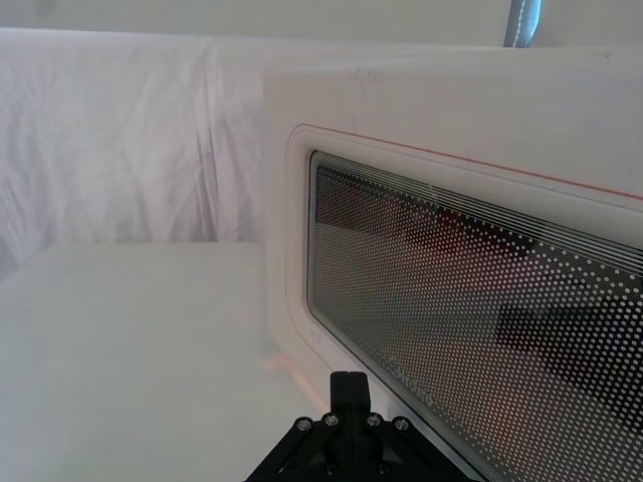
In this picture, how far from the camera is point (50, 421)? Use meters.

0.30

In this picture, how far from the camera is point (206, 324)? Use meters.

0.43

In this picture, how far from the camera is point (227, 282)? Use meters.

0.51

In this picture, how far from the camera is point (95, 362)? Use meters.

0.37

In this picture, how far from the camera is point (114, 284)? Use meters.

0.50

